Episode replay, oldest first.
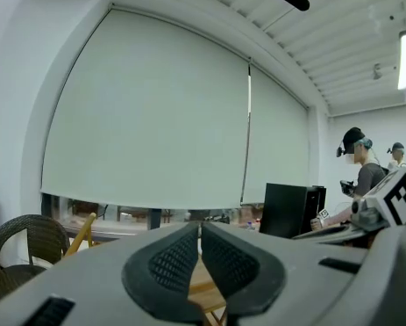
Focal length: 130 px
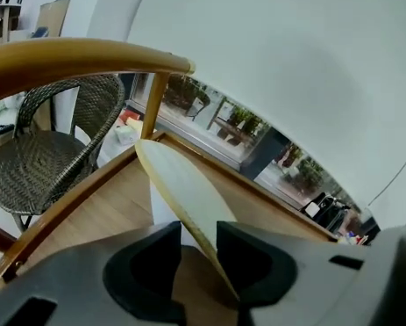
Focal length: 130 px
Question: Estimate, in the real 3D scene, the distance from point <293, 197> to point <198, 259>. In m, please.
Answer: Approx. 1.05 m

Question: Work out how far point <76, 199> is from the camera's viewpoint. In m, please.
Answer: Approx. 0.10 m

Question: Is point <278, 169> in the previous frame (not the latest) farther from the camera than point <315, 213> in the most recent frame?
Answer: Yes

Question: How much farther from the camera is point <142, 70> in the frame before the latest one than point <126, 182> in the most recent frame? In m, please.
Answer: 0.74 m

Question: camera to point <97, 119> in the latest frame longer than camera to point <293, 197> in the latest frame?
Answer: No

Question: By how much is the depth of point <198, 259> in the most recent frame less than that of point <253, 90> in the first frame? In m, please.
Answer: 1.37 m

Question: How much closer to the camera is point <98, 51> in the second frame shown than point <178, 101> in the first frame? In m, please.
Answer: 0.98 m

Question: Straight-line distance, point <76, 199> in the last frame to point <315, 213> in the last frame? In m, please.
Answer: Approx. 0.93 m

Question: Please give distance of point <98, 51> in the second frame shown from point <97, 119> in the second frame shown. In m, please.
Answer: Approx. 0.46 m

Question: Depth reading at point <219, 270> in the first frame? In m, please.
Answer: Approx. 0.08 m

